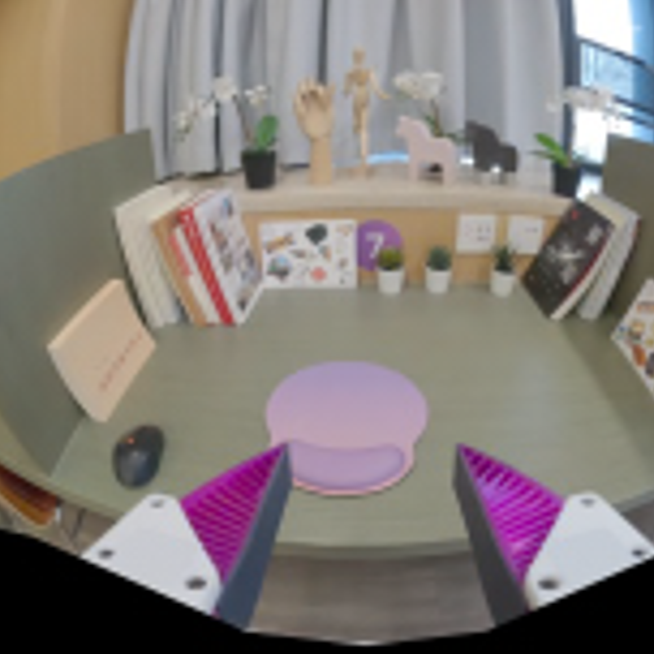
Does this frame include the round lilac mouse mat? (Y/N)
Y

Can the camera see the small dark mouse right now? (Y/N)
Y

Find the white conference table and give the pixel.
No white conference table in view

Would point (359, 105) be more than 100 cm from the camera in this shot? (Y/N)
N

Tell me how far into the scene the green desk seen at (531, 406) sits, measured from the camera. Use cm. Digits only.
49.8

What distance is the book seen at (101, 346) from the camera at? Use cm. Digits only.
55.4

